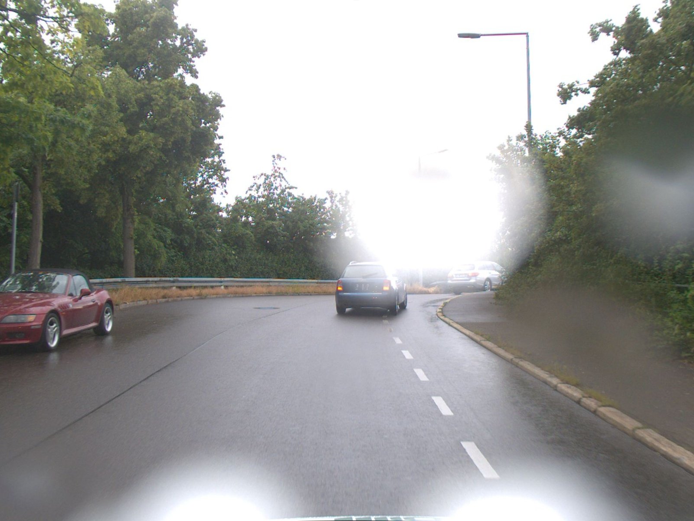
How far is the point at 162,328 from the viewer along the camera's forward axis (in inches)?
602

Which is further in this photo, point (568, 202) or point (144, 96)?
point (144, 96)

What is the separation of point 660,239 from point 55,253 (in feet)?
71.3

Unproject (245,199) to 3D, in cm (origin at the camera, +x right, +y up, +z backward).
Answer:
(-577, 334, -3989)

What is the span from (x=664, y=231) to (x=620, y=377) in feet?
14.7

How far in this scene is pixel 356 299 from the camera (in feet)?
61.5

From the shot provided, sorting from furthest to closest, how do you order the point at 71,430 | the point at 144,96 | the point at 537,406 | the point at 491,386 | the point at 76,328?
the point at 144,96 → the point at 76,328 → the point at 491,386 → the point at 537,406 → the point at 71,430

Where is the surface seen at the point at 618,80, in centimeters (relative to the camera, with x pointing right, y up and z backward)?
(497, 313, -1277)

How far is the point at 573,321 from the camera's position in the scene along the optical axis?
49.3 feet

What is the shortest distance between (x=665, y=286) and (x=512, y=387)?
13.7 ft

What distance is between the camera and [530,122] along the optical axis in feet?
71.2

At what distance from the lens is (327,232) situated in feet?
133

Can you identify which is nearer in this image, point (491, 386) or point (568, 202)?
point (491, 386)

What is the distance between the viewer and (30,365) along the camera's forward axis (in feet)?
33.9

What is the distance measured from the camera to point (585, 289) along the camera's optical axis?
570 inches

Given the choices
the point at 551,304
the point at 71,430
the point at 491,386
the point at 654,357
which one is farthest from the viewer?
the point at 551,304

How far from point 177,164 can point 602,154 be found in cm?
1677

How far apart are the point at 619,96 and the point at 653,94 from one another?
54 cm

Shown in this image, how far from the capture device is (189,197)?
38.3 metres

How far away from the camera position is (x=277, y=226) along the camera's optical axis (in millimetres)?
37470

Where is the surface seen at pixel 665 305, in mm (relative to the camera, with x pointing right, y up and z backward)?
(5052, -674, -11083)

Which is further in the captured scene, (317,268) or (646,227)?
(317,268)

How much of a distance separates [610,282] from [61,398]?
10.1 metres
